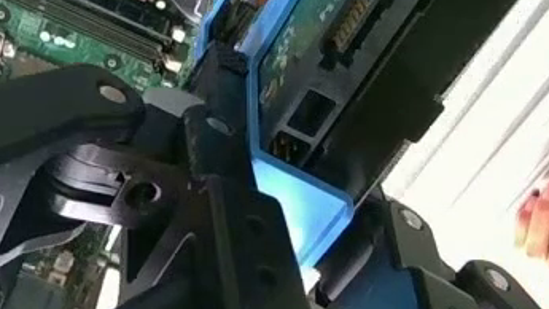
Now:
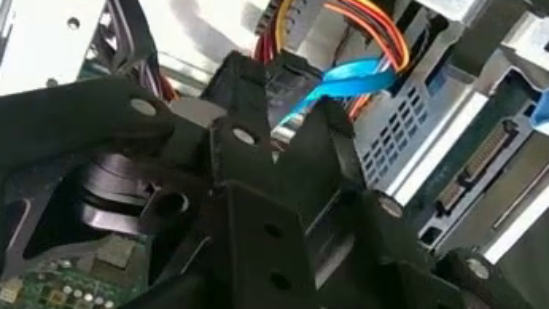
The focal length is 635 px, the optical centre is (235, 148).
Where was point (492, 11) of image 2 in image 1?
out of view
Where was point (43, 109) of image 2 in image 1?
on the gripper
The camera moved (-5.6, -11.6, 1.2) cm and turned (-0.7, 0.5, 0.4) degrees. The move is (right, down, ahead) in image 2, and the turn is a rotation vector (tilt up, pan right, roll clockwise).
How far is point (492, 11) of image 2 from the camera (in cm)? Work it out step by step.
In image 1: out of view, so can't triangulate
Depth by eye ≈ 16.0 cm
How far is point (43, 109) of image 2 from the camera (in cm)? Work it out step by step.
In image 1: it moves with the camera, so can't triangulate
Depth by eye ≈ 9.8 cm
